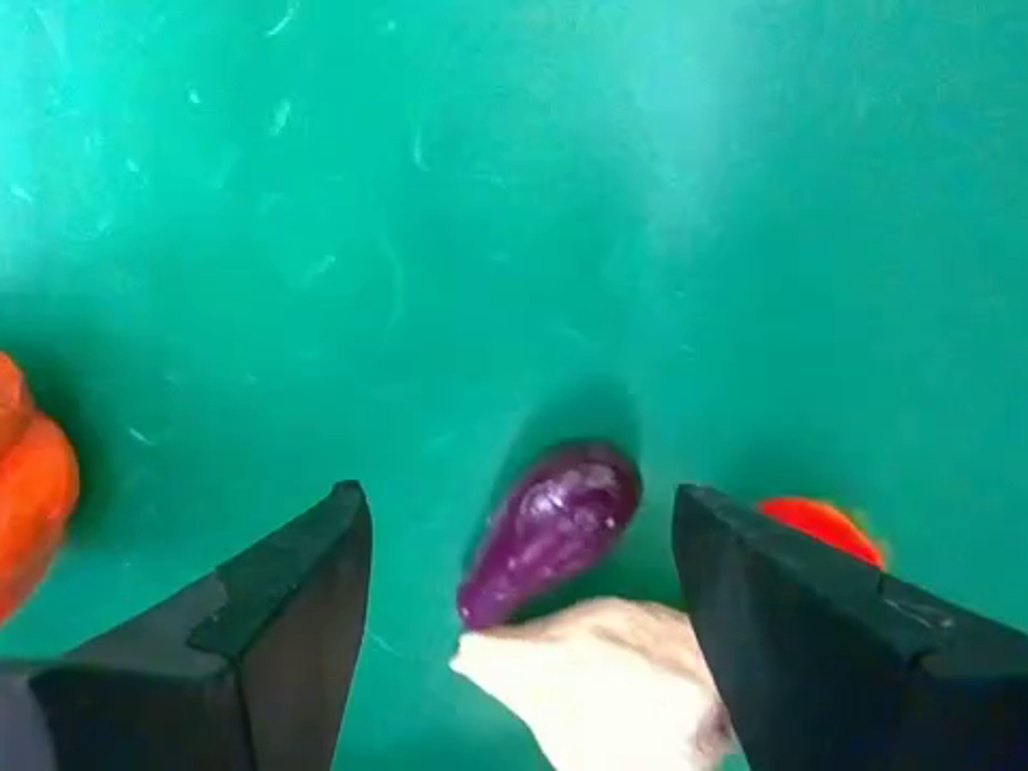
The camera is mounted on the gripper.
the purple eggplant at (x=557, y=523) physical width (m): 0.023
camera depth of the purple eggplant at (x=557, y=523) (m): 0.151
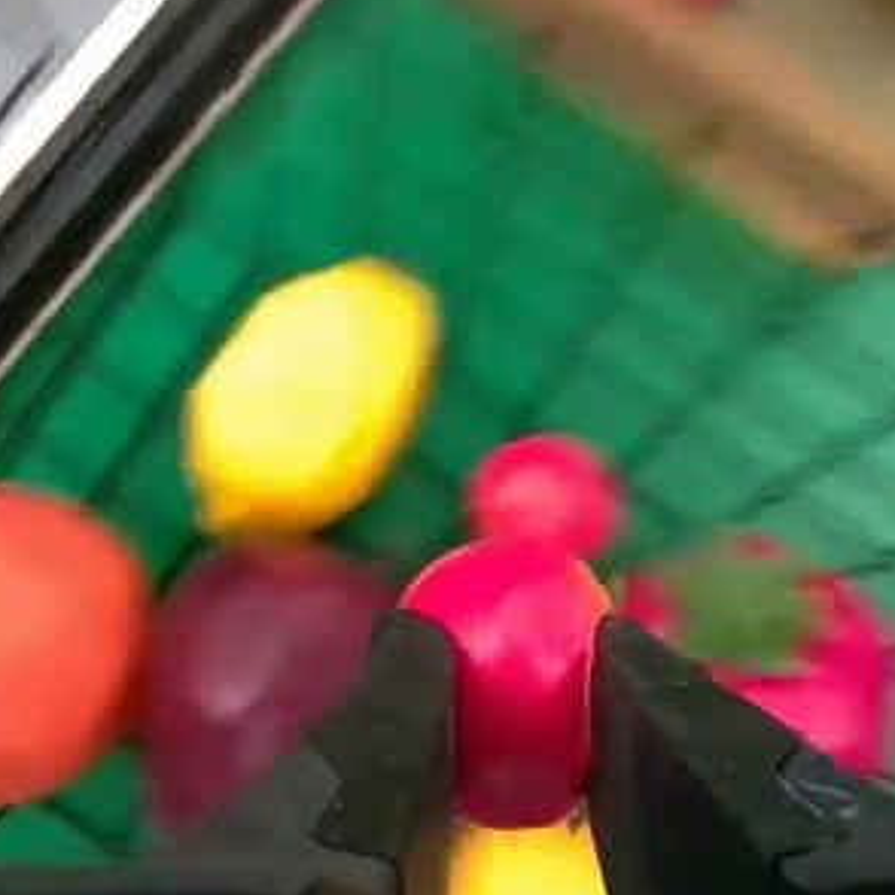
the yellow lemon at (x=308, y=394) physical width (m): 0.045
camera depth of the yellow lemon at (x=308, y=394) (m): 0.217
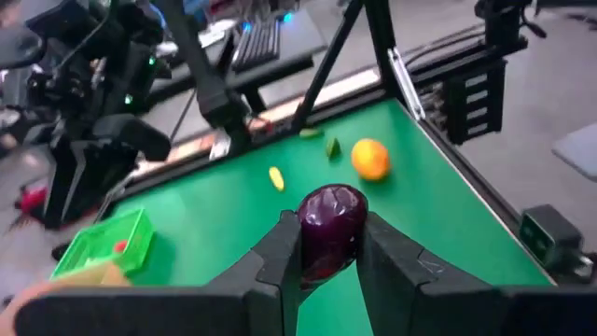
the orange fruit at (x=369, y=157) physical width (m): 0.057
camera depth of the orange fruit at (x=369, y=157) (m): 0.462
